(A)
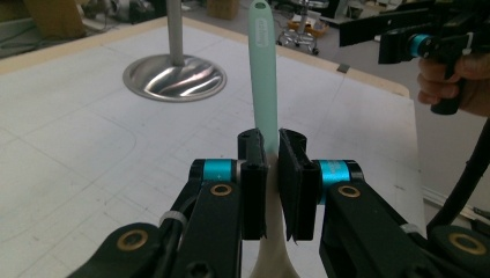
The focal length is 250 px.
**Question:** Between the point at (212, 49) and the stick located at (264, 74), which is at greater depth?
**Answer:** the point at (212, 49)

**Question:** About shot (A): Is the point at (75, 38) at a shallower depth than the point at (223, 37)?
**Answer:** no

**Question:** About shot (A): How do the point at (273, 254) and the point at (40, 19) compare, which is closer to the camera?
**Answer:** the point at (273, 254)

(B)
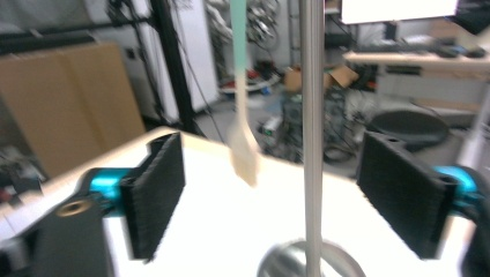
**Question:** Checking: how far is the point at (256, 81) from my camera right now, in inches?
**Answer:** about 123.2 in

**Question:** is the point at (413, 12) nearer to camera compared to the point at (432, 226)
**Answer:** no

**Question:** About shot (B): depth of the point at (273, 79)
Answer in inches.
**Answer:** about 130.0 in

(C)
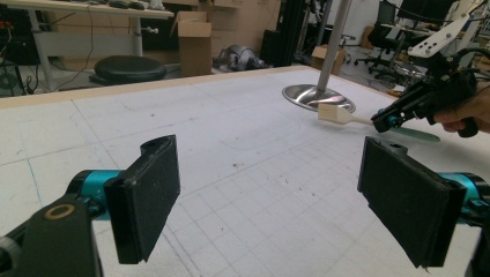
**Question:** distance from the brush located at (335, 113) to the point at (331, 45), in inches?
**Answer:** about 5.8 in

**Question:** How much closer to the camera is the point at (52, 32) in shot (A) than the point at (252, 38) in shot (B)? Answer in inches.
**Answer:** 63.1 in

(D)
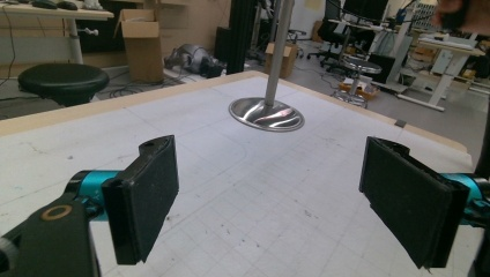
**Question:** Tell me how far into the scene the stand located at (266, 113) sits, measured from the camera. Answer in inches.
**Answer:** about 18.6 in

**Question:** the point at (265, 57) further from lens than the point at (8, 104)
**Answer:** yes

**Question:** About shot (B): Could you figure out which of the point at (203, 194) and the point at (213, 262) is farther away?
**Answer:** the point at (203, 194)

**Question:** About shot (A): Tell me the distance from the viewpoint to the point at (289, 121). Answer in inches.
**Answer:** about 12.7 in

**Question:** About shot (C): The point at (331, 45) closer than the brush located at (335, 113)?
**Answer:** no

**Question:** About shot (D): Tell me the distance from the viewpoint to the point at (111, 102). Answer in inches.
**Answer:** about 17.4 in

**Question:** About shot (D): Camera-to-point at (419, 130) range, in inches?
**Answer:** about 22.6 in

